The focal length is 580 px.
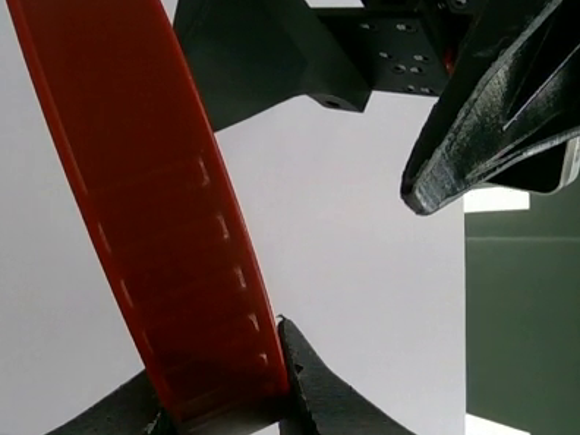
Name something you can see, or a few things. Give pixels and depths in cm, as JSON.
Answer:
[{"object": "red lid", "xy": [150, 185], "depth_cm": 7.9}]

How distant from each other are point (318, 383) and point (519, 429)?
50.78 inches

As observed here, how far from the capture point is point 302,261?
76.7 cm

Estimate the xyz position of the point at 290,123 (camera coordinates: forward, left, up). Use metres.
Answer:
(0.774, 0.000, 0.124)

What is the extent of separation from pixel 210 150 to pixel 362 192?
74.5 cm

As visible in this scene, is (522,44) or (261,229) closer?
(522,44)

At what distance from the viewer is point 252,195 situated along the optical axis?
29.26 inches

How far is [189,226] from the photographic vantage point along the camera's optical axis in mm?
82

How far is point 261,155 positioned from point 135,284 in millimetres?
677

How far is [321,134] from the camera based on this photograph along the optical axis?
31.29 inches

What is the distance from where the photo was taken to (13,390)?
1.949 ft

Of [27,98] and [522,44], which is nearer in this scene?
[522,44]

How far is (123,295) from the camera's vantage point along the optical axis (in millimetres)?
81

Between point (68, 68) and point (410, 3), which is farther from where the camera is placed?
point (410, 3)

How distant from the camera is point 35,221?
0.621 m

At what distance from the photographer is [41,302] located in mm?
615

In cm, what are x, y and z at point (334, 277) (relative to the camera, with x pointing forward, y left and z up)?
(78.7, -6.0, -8.2)

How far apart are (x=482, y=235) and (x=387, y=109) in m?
0.461
